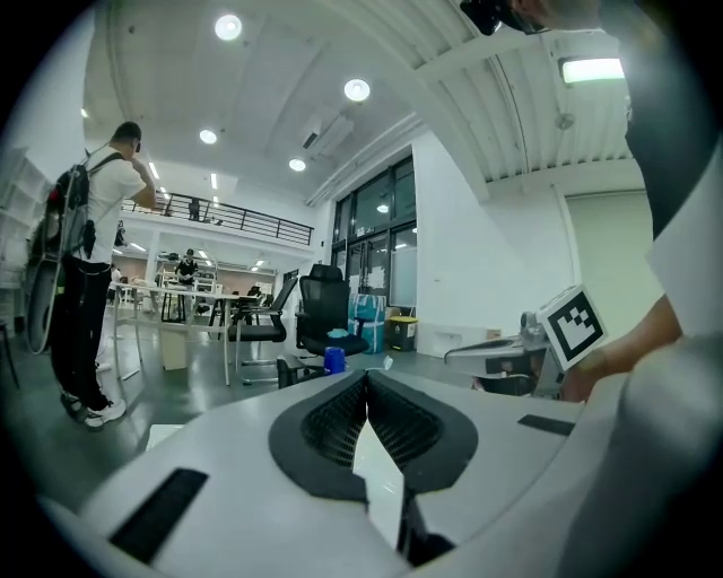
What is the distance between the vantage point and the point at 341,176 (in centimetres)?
469.1

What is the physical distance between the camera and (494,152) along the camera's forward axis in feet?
4.724

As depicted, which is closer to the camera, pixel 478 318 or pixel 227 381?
pixel 227 381

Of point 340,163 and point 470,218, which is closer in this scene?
point 470,218

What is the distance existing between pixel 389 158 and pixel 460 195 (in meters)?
2.431

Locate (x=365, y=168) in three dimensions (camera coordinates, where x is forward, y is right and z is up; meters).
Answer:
(4.177, 0.072, 3.285)

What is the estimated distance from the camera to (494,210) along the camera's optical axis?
6.480ft

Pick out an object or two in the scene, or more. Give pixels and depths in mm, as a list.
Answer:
- blue bottle [334,359]: 377 mm

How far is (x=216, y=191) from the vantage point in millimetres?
4435

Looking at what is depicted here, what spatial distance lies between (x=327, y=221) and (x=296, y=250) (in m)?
1.427

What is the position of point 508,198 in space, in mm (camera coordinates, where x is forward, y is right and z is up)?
(1798, 2048, 1252)

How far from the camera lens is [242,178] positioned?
4507 mm

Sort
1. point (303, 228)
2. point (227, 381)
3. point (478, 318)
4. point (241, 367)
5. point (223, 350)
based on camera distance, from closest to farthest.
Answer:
point (227, 381), point (241, 367), point (223, 350), point (478, 318), point (303, 228)

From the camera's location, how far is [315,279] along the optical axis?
163.4cm

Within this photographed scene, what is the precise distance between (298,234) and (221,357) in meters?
5.225

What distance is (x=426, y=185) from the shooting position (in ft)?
9.350

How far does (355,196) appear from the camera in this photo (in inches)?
198.36

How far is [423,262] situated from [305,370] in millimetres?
2413
